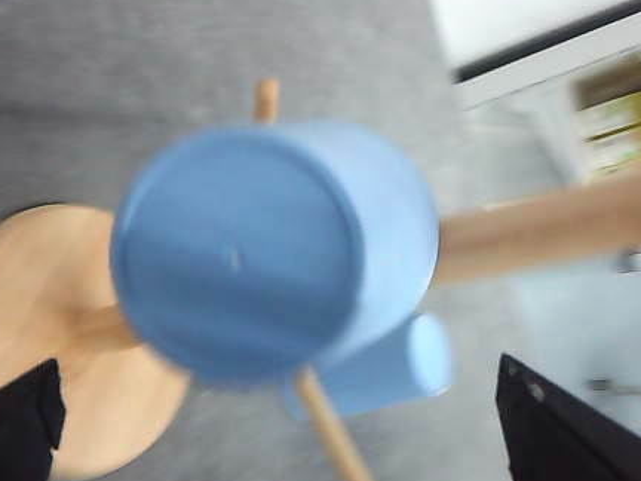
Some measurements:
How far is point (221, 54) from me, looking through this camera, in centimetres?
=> Approx. 54.8 cm.
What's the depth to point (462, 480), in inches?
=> Approx. 28.0 in.
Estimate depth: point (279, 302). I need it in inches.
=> Approx. 5.7 in.
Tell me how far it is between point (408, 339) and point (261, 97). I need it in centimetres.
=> Approx. 22.9 cm.
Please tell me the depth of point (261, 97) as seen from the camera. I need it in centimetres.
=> Approx. 30.2 cm.
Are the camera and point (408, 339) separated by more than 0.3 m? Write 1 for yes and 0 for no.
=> 1
